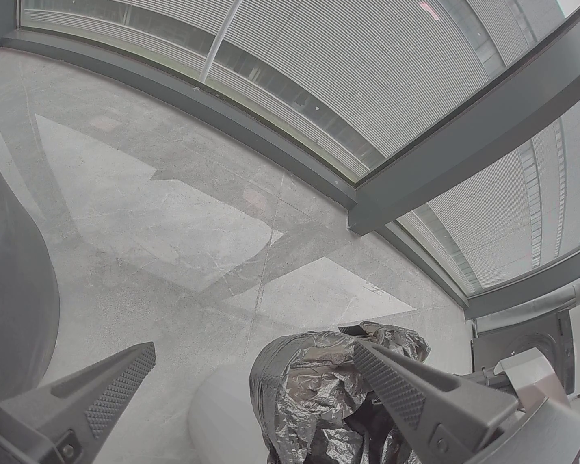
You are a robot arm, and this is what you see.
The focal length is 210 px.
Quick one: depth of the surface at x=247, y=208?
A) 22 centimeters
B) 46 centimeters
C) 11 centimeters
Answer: B
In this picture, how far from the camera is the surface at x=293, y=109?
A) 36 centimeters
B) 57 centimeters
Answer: B
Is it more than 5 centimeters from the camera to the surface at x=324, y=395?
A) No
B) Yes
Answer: B
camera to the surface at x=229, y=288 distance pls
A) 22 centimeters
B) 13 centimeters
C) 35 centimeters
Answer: C
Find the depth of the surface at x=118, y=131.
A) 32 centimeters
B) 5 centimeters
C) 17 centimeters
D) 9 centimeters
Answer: A
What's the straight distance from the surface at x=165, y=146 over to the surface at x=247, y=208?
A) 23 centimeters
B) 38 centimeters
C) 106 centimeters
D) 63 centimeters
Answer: A
